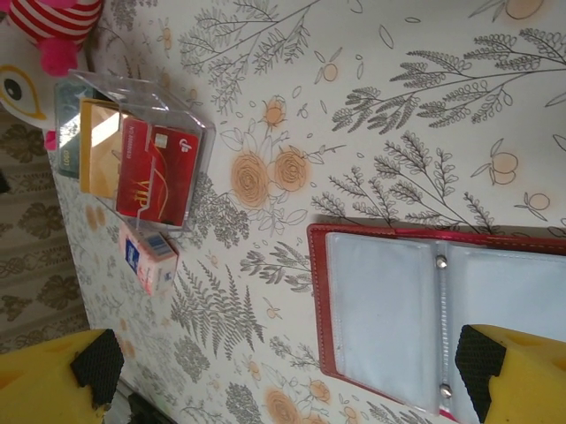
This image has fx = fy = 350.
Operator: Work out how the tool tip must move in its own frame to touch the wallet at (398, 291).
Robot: right: 5.9 centimetres, down: 4.3 centimetres, forward: 7.6 centimetres
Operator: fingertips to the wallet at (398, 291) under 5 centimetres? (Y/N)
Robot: N
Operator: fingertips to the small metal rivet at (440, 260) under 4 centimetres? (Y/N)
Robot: N
